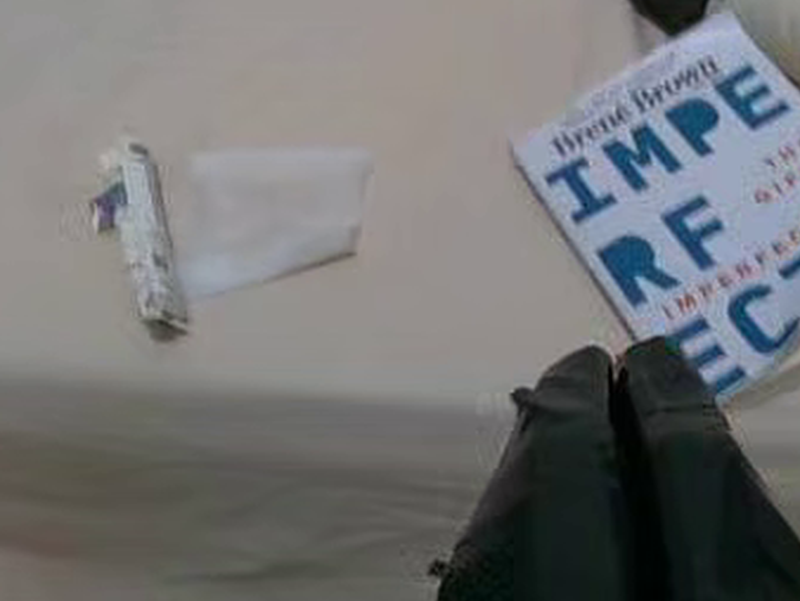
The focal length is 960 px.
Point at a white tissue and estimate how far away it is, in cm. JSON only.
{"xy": [268, 214], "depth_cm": 50.6}
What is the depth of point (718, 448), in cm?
7.9
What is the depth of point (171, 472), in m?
0.476
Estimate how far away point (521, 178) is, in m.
0.511
